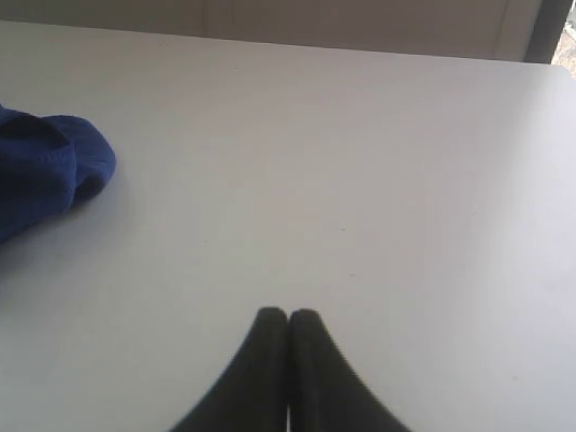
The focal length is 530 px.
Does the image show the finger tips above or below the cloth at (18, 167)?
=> below
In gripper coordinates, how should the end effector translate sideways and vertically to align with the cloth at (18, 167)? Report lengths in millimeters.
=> 167 left, 22 down
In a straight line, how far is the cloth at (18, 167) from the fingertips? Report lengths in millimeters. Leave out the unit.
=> 284
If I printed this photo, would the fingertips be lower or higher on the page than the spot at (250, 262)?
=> lower
